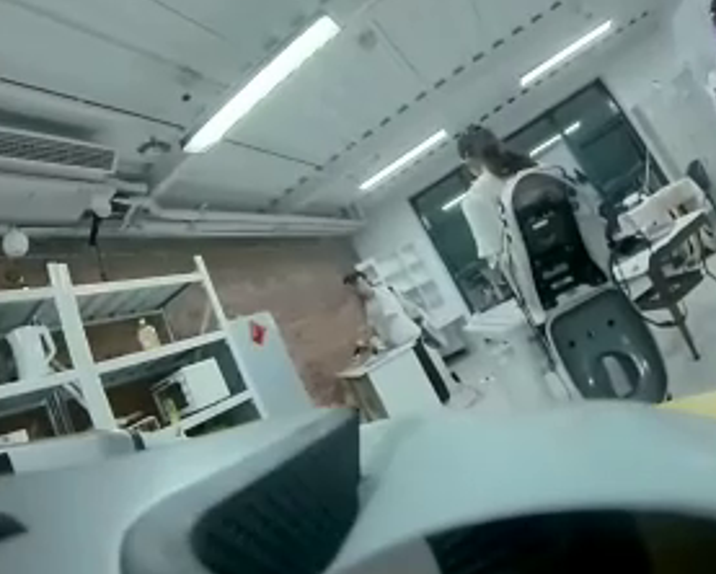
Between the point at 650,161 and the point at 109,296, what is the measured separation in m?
5.44

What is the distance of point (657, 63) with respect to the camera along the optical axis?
349.2cm

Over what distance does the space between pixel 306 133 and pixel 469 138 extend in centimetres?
243.7

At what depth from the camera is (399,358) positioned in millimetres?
3359

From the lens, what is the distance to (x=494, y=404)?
304.6 centimetres

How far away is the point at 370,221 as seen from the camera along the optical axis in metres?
4.87

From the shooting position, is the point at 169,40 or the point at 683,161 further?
the point at 683,161

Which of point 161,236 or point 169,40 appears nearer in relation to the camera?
point 169,40

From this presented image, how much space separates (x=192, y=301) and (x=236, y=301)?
1.901 feet

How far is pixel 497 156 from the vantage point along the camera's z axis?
1335 mm

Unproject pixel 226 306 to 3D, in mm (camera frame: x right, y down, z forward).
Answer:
(-1249, 203, 3655)

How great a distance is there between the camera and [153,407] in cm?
249.6

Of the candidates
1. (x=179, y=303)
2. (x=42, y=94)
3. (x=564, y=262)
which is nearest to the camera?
(x=564, y=262)

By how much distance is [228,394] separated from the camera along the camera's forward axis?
2431 mm

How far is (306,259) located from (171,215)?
2230mm

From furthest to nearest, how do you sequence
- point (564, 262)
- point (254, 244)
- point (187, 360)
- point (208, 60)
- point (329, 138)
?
point (254, 244), point (329, 138), point (187, 360), point (208, 60), point (564, 262)

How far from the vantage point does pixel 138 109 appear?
2207mm

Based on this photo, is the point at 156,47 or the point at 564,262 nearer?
the point at 564,262

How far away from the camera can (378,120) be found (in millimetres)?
3839

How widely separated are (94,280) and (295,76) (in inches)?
84.43

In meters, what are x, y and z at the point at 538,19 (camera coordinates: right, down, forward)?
(1.819, -2.646, 3.068)

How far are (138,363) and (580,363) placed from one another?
2086 mm

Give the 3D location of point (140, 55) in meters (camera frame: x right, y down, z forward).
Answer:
(-1.263, -1.255, 1.810)
